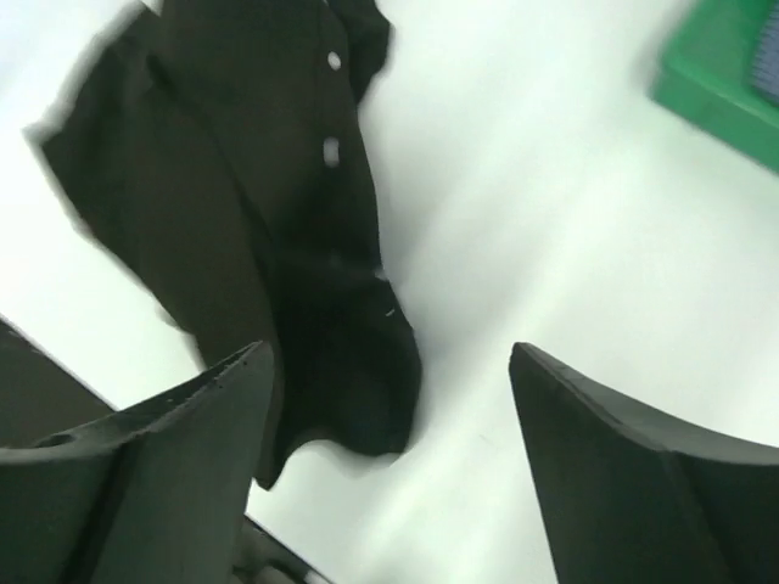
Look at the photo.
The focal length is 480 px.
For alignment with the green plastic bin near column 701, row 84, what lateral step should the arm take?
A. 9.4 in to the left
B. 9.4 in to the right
B

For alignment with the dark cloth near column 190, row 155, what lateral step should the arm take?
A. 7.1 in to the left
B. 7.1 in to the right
A

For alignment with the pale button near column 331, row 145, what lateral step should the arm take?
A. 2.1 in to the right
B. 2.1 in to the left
B

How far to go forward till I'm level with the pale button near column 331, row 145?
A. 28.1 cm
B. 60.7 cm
A

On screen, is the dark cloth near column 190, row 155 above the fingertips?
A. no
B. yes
B

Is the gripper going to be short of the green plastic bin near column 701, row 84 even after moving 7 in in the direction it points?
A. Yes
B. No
A

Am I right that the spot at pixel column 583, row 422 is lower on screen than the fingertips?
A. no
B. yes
B

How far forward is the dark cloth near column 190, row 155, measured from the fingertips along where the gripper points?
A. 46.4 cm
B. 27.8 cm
B

